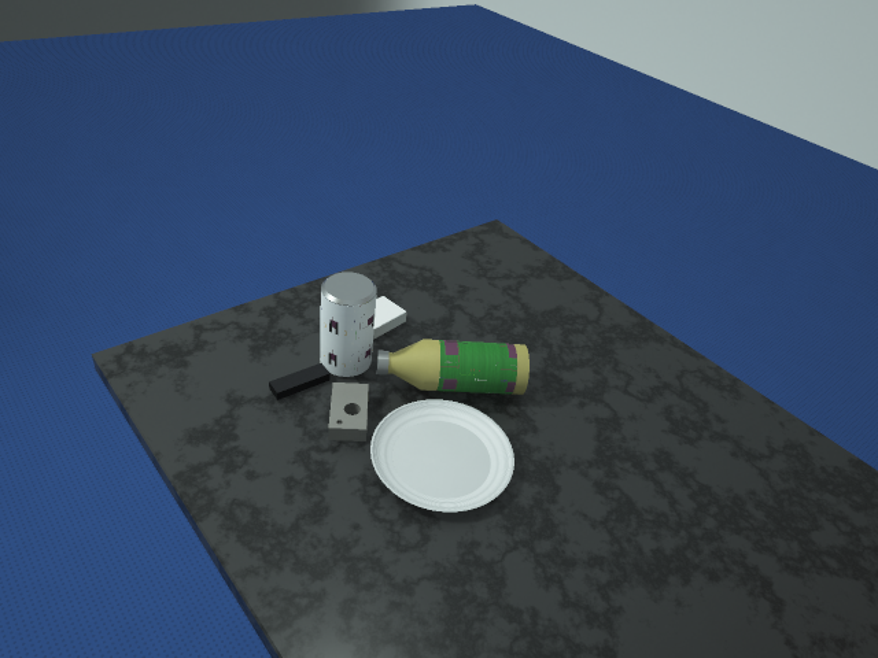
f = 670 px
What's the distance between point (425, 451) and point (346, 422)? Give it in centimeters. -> 9.7
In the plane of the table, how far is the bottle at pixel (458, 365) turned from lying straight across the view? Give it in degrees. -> 3
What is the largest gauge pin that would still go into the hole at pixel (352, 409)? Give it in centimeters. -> 1.9
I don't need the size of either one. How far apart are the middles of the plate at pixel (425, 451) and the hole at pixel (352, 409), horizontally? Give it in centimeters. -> 11.7
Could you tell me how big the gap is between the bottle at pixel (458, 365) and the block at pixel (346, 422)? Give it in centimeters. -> 1.7
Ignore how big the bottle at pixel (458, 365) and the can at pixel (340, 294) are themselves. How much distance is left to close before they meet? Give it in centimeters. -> 1.0
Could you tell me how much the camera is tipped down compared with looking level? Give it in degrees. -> 39
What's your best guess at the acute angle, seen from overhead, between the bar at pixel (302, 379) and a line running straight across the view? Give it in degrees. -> 36
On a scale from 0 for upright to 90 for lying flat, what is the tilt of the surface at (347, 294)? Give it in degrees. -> 88
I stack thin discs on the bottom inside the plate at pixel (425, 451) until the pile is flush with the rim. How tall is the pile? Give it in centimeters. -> 1.1
